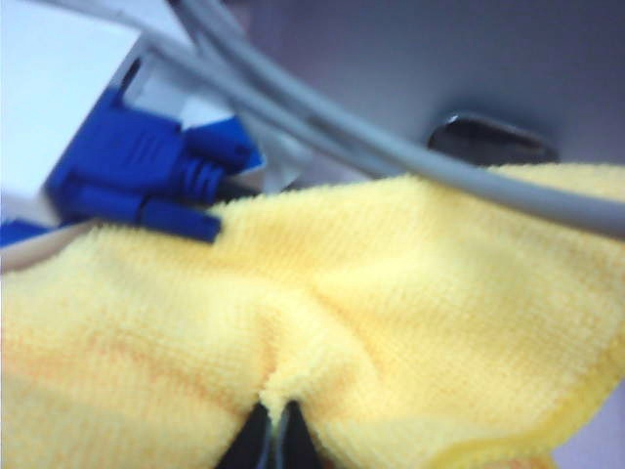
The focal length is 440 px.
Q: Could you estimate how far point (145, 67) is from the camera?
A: about 12.2cm
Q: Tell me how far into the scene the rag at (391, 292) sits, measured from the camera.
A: about 9.9cm
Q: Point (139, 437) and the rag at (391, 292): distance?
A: about 5.9cm
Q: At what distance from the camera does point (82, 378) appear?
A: about 9.3cm
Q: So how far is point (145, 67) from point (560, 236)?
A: about 11.2cm
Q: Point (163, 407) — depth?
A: about 9.1cm
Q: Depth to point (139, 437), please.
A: about 8.8cm
